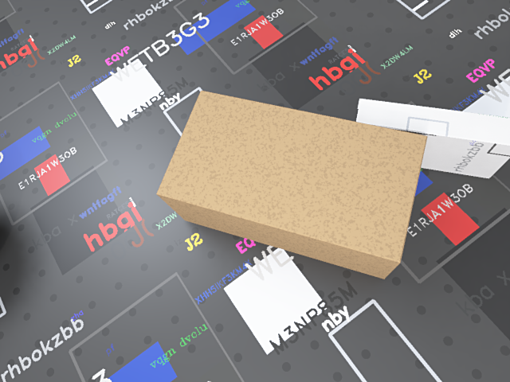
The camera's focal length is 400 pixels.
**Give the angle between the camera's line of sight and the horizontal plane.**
67 degrees.

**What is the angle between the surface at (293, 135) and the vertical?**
90 degrees.

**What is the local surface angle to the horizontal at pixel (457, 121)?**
0 degrees.

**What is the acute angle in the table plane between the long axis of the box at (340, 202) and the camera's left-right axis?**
19 degrees.

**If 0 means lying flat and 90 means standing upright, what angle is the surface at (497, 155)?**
90 degrees.

